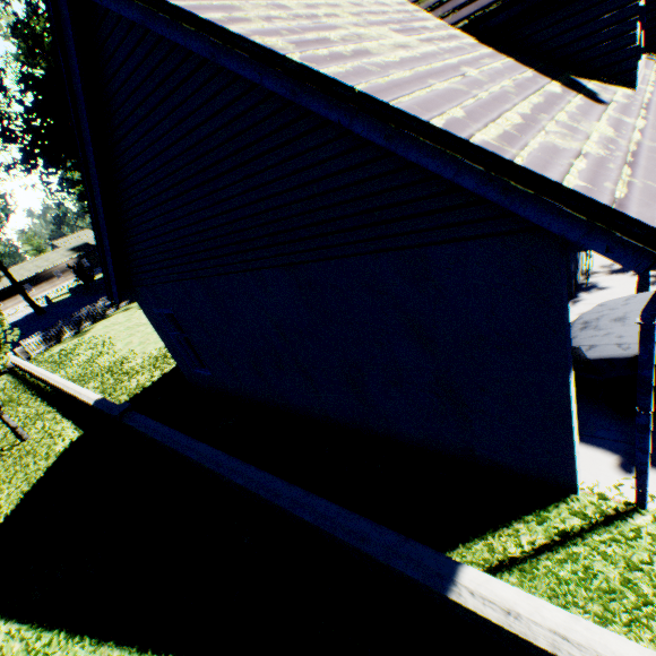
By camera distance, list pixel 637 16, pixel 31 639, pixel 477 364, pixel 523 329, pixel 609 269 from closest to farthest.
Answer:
pixel 523 329 < pixel 477 364 < pixel 637 16 < pixel 31 639 < pixel 609 269

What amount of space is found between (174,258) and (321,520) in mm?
5517

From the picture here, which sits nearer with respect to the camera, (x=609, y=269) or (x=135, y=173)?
(x=135, y=173)

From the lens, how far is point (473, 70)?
416cm

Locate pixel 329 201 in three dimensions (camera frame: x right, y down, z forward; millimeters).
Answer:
(12, -1475, 4296)

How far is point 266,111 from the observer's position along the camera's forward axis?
4115 millimetres

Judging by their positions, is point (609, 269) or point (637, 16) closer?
point (637, 16)

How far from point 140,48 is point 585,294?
9248 millimetres

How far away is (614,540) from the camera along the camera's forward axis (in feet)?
13.2

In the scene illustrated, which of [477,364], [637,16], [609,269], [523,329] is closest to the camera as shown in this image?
[523,329]

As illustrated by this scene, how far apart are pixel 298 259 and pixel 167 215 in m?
2.96

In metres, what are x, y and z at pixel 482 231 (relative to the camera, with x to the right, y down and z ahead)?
(1.45, -0.91, 3.48)

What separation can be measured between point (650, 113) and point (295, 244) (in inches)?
182

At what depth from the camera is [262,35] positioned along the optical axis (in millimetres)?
3385

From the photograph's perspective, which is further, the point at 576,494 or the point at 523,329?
the point at 576,494

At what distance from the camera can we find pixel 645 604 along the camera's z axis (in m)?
3.48

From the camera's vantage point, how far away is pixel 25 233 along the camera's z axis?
75864mm

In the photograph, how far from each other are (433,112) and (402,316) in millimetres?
2287

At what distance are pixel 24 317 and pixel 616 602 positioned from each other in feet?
211

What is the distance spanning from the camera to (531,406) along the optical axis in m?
4.24

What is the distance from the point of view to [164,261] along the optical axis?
24.6 ft

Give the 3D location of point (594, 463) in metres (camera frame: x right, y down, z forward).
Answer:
(3.52, 1.80, 4.85)

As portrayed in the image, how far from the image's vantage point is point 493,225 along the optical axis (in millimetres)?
3398
